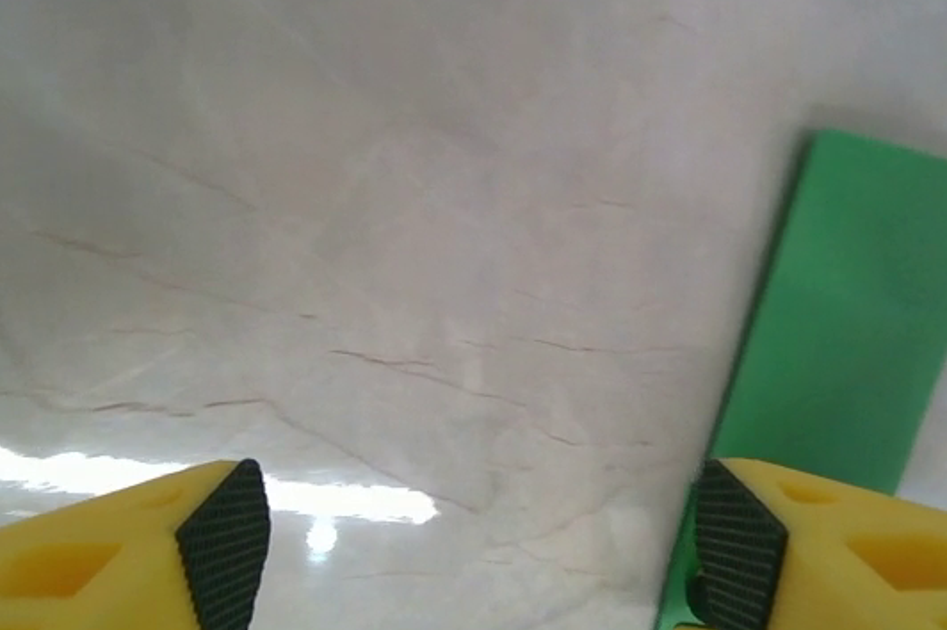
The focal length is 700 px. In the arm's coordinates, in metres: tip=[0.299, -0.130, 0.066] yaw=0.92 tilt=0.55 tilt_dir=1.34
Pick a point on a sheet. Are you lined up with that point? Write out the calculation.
Sheet: pixel (867, 319)
Spot straight below the gripper: (350, 360)
Error right in the picture ≈ 0.153 m
Error up in the picture ≈ -0.018 m (measured parallel to the ground, though from here the point appears above the landing spot)
Picture right, in the arm's axes = (cos(yaw), sin(yaw)) = (cos(0.92), sin(0.92)) = (0.606, 0.796)
Picture up, in the arm's axes = (-sin(yaw), cos(yaw)) = (-0.796, 0.606)
Move = error right · picture right + error up · picture up = 0.153 · (0.606, 0.796) + (-0.018) · (-0.796, 0.606) = (0.107, 0.111) m
Target = tip + move = (0.299, -0.130) + (0.107, 0.111) = (0.406, -0.019) m
Distance to move = √(0.107² + 0.111²) = 0.154 m
Lined up (within 0.02 m)? 0.154 ≥ 0.02, so no
